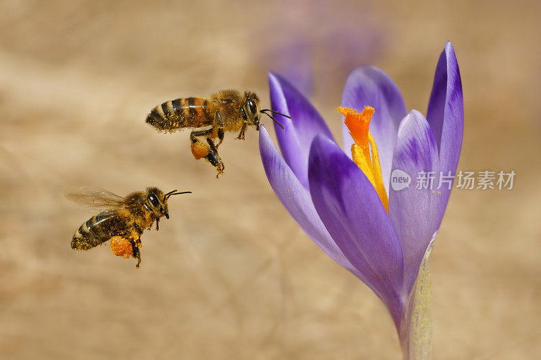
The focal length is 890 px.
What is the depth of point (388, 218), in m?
0.099
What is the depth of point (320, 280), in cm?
16.5
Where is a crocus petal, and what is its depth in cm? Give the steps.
Pixel: (357, 221)
Edge pixels: (315, 138), (399, 321)
Apparent span = √((399 − 315)² + (321 − 138)²) = 201 px
Actual span ≈ 2.2 cm
Depth = focal length × actual span ÷ apparent span = 890 × 2.2 ÷ 201 = 9.7 cm
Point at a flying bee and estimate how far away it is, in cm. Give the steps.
Pixel: (211, 119)
Edge pixels: (147, 122), (287, 115)
Apparent span = √((287 − 147)² + (122 − 115)²) = 140 px
Actual span ≈ 1.8 cm
Depth = focal length × actual span ÷ apparent span = 890 × 1.8 ÷ 140 = 11.4 cm
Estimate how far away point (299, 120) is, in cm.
11.8
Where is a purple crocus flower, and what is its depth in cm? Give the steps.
Pixel: (354, 191)
Edge pixels: (362, 67), (405, 345)
Apparent span = √((405 − 362)² + (345 − 67)²) = 281 px
Actual span ≈ 3.2 cm
Depth = focal length × actual span ÷ apparent span = 890 × 3.2 ÷ 281 = 10.1 cm
